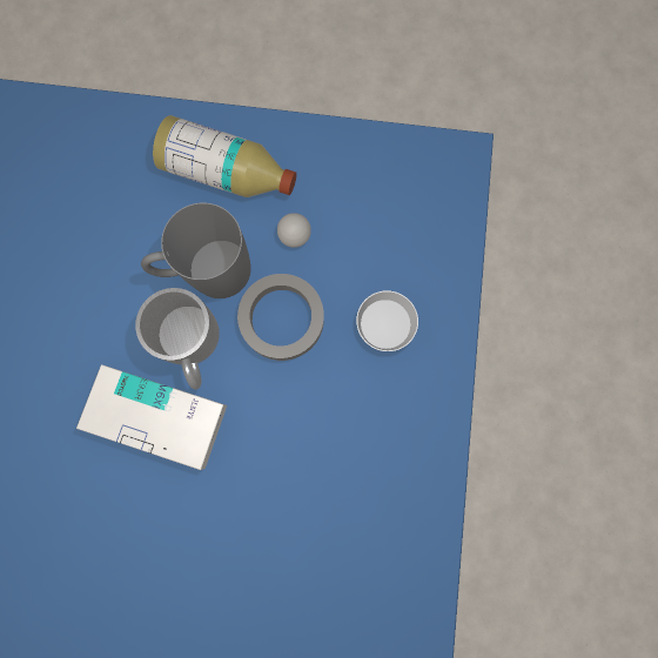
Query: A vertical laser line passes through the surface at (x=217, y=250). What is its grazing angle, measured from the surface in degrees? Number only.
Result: 90
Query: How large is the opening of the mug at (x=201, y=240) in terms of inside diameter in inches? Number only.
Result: 3
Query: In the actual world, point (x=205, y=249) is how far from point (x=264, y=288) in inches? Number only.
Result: 4
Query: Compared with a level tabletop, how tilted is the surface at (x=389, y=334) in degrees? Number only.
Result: 0
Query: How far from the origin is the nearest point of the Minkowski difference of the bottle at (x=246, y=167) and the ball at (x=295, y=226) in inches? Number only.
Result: 1
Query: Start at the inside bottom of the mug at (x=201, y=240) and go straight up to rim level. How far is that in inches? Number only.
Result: 4
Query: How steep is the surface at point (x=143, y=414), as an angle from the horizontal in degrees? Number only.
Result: 0
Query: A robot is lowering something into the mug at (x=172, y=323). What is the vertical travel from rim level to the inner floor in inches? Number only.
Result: 3
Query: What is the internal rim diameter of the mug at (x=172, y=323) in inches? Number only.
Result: 3
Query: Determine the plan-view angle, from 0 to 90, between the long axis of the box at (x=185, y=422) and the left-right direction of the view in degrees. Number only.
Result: 18
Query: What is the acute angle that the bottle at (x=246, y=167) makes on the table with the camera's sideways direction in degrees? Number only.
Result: 19
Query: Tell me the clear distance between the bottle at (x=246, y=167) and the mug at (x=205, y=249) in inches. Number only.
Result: 2
